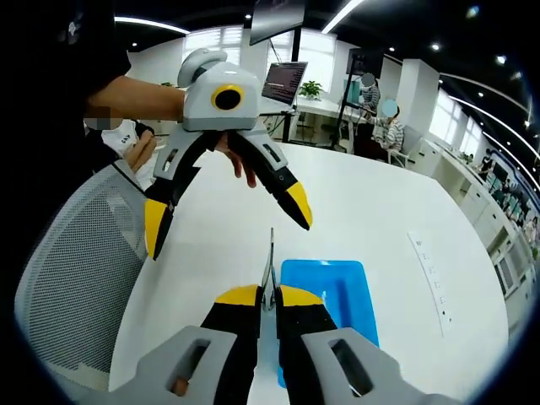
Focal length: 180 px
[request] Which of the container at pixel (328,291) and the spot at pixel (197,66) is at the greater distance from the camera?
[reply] The container at pixel (328,291) is more distant.
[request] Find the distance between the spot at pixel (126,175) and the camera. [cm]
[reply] Somewhere near 24 cm.
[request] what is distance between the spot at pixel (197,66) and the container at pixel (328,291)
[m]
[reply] Around 0.34 m.
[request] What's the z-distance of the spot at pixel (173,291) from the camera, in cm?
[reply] Close to 22 cm.
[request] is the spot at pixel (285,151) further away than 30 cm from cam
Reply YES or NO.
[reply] YES
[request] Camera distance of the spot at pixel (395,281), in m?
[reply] Close to 0.26 m.
